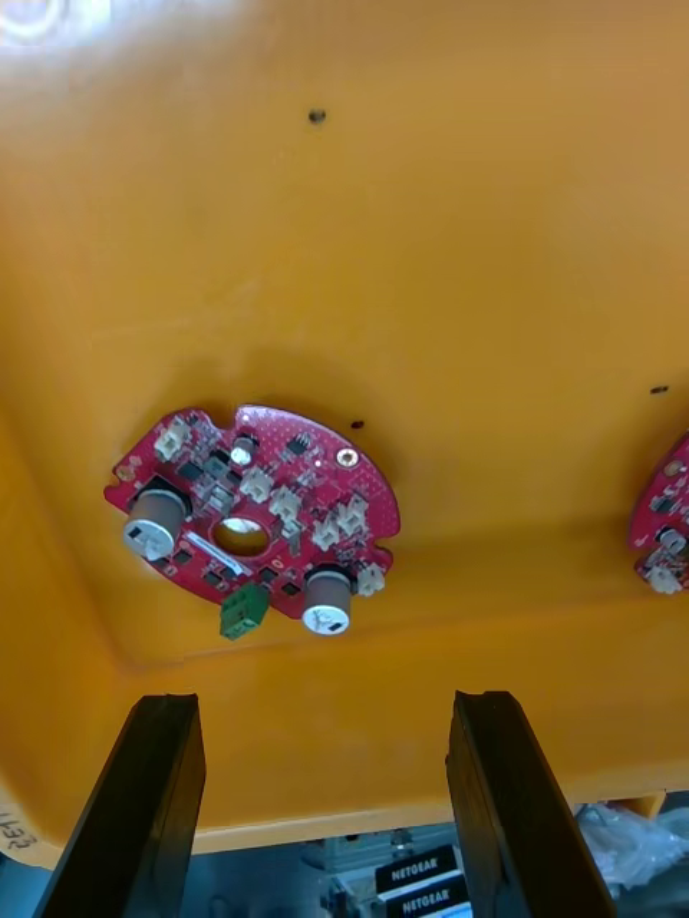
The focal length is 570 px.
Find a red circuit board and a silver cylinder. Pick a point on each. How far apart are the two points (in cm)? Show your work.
Red circuit board: at (316, 474), depth ≈ 16.9 cm
Silver cylinder: at (154, 524), depth ≈ 16.4 cm
Difference in the image plane ≈ 4.9 cm
Depth difference = 16.9 - 16.4 = 0.5 cm
Total distance = √(difference in the image plane² + depth difference²) = √(4.9² + 0.5²) = 4.9 cm
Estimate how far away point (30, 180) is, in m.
0.139
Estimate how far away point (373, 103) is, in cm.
13.4
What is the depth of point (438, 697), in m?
0.200
